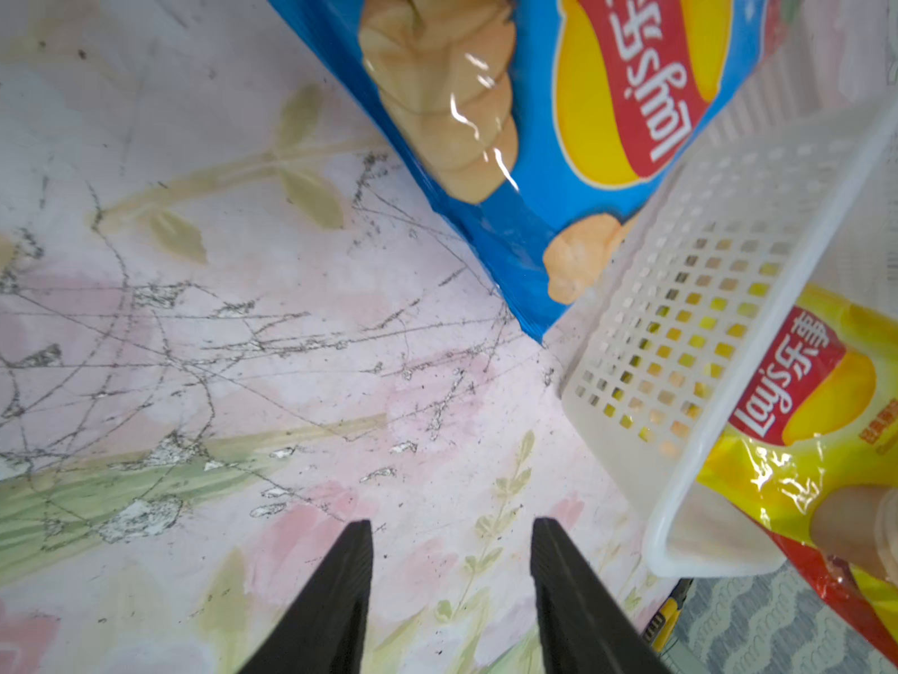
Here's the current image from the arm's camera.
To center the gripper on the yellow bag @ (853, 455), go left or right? Right, as far as I can tell.
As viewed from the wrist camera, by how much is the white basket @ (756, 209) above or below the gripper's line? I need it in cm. Shift 5.1 centimeters up to line up.
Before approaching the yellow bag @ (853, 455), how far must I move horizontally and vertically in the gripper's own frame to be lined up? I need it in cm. You'd move 22.1 centimeters to the right and 6.4 centimeters down.
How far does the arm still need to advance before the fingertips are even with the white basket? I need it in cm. About 13.8 centimeters along the axis.
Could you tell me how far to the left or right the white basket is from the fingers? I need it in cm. Roughly 15.8 centimeters to the right.
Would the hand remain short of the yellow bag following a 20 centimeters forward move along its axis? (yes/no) No.
